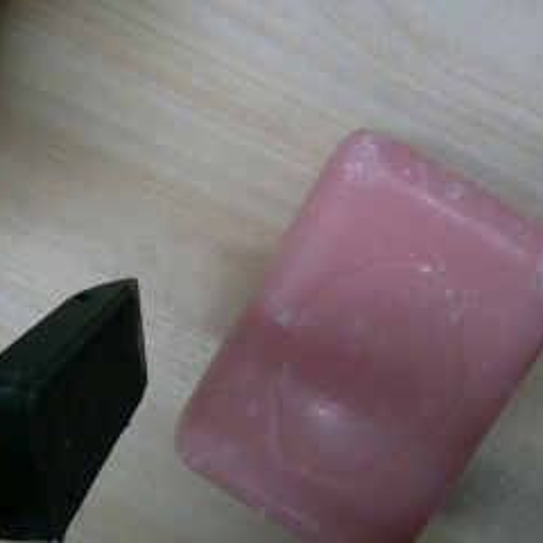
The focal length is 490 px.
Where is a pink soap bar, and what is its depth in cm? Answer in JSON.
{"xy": [417, 290], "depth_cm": 8.8}
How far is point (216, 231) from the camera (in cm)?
12.1
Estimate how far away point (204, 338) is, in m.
0.123
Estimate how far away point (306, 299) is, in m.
0.090
